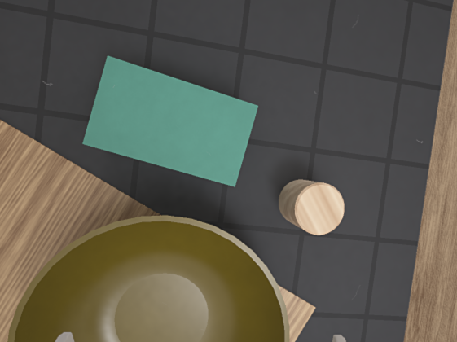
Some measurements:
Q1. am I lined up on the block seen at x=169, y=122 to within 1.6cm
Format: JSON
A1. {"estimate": false}

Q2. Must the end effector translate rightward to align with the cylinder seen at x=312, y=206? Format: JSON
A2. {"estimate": true}

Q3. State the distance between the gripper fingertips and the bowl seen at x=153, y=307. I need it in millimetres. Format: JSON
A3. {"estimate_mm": 145}

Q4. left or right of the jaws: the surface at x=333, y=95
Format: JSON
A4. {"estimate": "right"}

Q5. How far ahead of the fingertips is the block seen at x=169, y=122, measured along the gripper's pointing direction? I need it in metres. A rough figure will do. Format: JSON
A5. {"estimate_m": 0.11}

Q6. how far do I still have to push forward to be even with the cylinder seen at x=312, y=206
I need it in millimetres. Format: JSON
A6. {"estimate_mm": 112}

